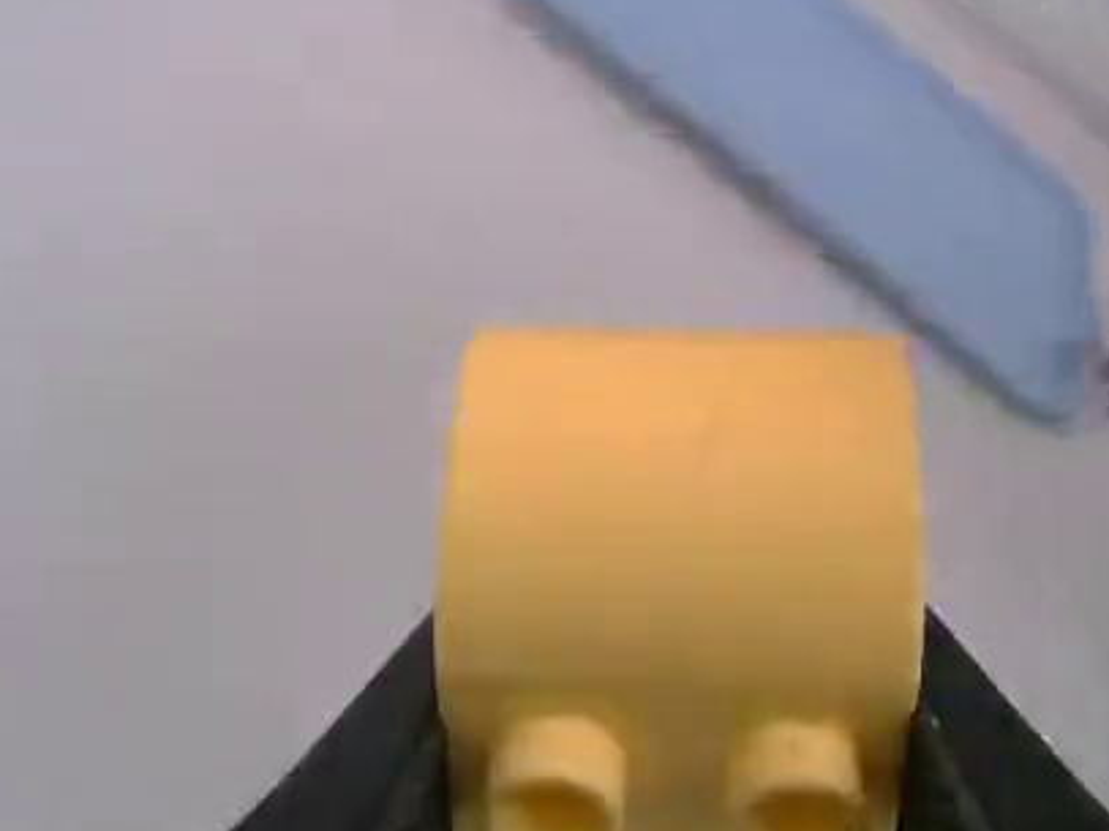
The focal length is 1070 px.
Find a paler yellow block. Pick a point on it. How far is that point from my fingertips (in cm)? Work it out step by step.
Where the fingertips would meet: at (677, 650), depth: about 9.5 cm
Paler yellow block: at (682, 595), depth: about 7.3 cm
Forward = object depth - fingertip depth = 7.3 - 9.5 = -2.2 cm
Right of the fingertips: about 0.0 cm
Down from the fingertips: about -1.2 cm
Straight-line distance = sqrt(forward^2 + right^2 + down^2) = sqrt((-2.2)^2 + 0.0^2 + (-1.2)^2) = 2.5 cm
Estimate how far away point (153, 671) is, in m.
0.267
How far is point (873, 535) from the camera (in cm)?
7.5
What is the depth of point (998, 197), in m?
0.713
